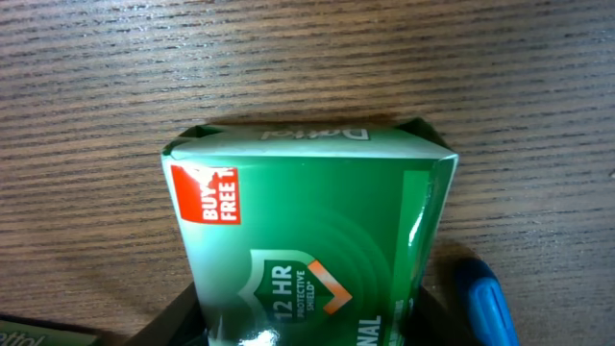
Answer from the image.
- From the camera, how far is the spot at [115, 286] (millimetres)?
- 106 mm
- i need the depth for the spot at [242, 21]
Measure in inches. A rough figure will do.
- 3 in
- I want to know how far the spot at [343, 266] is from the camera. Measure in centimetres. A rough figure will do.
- 6 cm
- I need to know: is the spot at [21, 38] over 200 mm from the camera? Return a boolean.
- False
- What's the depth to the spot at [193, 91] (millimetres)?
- 78 mm
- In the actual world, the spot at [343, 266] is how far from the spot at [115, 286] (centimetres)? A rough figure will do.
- 9 cm
